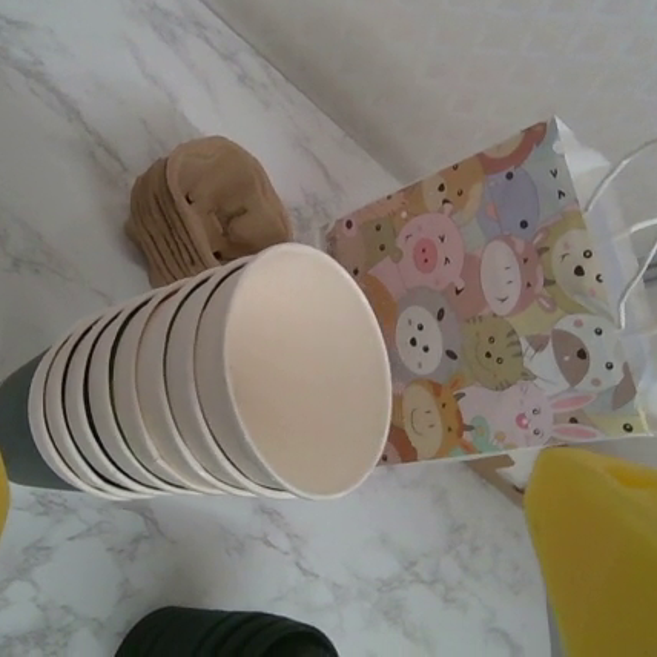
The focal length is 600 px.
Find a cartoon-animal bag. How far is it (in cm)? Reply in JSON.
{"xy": [476, 269], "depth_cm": 41.7}
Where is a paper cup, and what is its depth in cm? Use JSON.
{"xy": [292, 369], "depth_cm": 22.8}
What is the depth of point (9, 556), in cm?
33.2
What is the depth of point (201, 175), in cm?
43.4
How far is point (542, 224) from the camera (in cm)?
38.7
